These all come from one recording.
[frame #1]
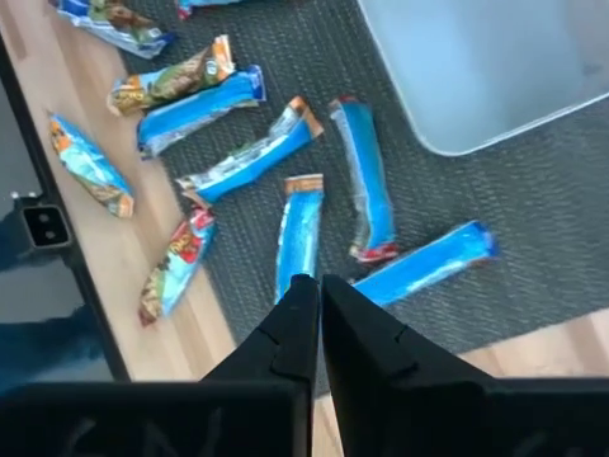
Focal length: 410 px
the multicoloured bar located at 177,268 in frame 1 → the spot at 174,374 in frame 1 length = 11 cm.
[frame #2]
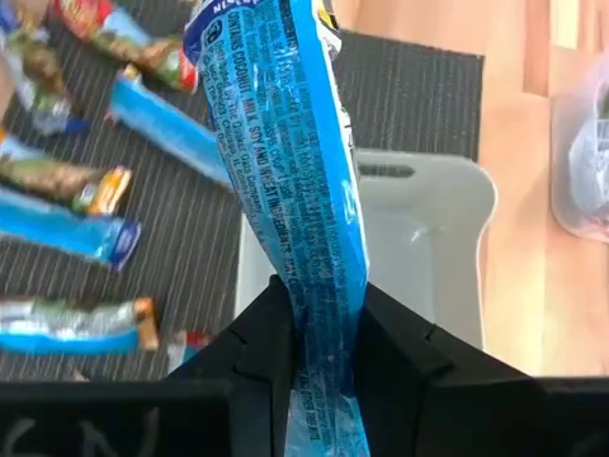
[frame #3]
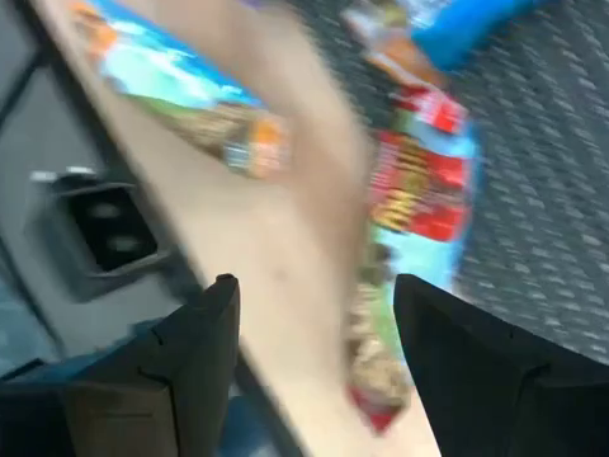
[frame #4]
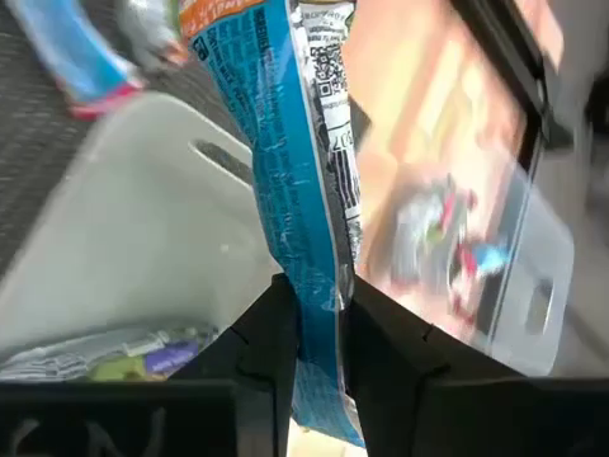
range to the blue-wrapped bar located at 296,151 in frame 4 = 8 cm.
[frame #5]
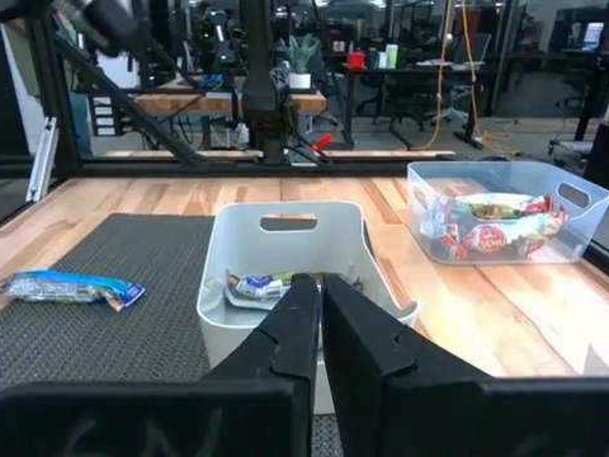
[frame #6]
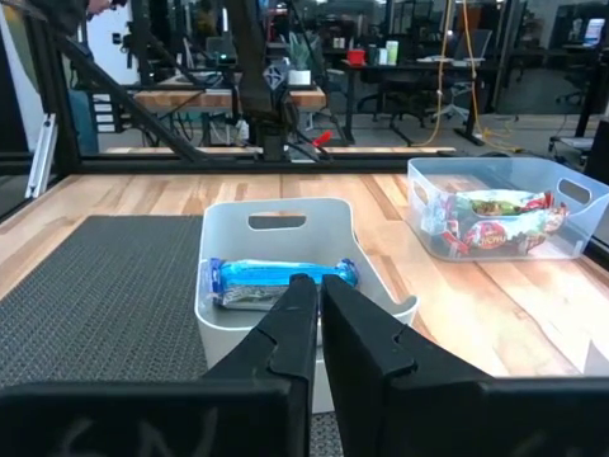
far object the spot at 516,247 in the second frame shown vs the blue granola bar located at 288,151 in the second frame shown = The spot at 516,247 in the second frame shown.
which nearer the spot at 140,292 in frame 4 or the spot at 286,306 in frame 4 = The spot at 286,306 in frame 4.
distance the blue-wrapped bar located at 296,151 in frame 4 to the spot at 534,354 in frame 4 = 41 cm.
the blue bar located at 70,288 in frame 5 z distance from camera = 37 cm.
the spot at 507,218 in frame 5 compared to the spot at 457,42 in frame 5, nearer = The spot at 507,218 in frame 5.
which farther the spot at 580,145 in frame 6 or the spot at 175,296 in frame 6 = The spot at 580,145 in frame 6.
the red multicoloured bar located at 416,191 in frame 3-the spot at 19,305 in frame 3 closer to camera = The red multicoloured bar located at 416,191 in frame 3.
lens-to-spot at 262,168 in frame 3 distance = 17 cm.
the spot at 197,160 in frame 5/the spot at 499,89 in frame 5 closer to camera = The spot at 197,160 in frame 5.
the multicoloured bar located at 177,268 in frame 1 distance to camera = 37 cm.
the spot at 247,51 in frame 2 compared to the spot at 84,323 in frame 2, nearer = The spot at 247,51 in frame 2.
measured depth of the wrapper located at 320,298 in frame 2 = 9 cm.
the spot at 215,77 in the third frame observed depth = 17 cm.
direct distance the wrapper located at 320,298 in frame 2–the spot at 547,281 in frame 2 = 28 cm.
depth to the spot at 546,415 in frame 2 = 4 cm.
